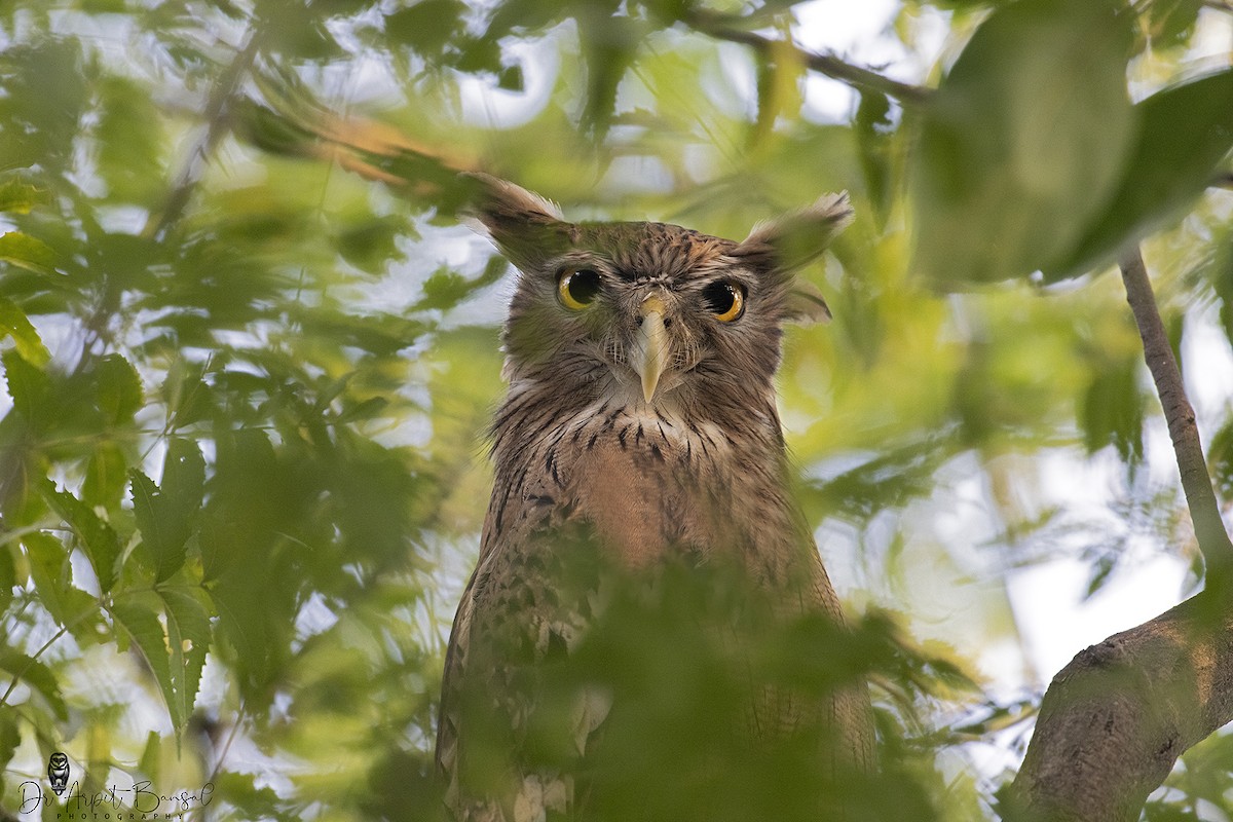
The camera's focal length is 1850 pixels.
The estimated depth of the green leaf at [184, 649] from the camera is 0.861 m.
